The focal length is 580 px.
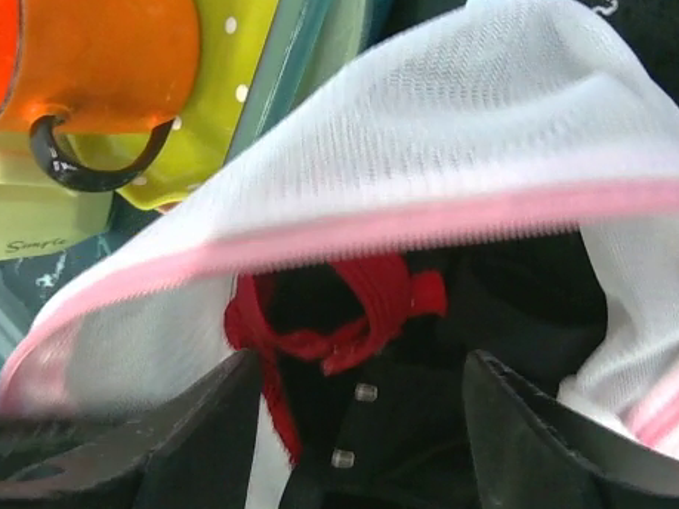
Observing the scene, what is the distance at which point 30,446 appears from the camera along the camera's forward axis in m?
0.106

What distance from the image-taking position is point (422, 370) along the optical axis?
0.494ft

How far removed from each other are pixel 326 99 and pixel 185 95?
7.53 inches

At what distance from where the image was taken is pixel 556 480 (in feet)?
0.233

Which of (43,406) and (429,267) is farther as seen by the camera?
(429,267)

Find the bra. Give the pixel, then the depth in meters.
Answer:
[330,318], 0.149 meters

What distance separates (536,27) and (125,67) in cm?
18.4

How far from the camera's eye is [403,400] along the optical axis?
154 millimetres

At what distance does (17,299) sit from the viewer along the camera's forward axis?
1.499ft

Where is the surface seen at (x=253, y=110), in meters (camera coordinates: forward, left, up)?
(0.186, 0.027, 0.045)

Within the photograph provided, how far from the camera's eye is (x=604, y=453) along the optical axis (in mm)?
77

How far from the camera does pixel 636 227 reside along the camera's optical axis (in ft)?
0.439

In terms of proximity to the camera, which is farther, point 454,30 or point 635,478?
point 454,30

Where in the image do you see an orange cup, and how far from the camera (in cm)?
(49, 28), 21.7 cm

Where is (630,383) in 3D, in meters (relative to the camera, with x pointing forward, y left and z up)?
(0.142, -0.074, -0.033)

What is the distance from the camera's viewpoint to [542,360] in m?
0.152

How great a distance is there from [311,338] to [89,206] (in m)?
0.239

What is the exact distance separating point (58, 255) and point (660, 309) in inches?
15.37

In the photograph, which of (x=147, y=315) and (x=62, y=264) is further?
(x=62, y=264)
